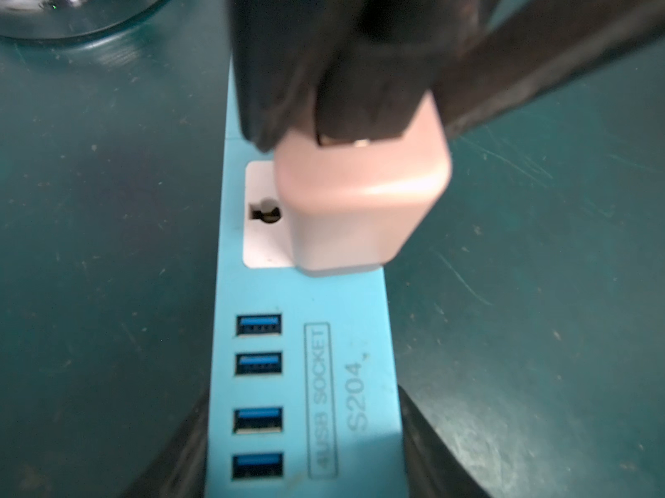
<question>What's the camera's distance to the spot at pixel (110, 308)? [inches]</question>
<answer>Approximately 3.8 inches.</answer>
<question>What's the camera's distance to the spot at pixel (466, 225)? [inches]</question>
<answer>Approximately 4.8 inches.</answer>
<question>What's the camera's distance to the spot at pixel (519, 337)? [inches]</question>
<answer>Approximately 4.3 inches.</answer>
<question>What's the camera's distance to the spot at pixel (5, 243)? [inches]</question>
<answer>Approximately 3.8 inches.</answer>
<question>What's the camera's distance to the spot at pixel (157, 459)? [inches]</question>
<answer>Approximately 2.6 inches.</answer>
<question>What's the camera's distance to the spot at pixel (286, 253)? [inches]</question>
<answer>Approximately 3.2 inches.</answer>
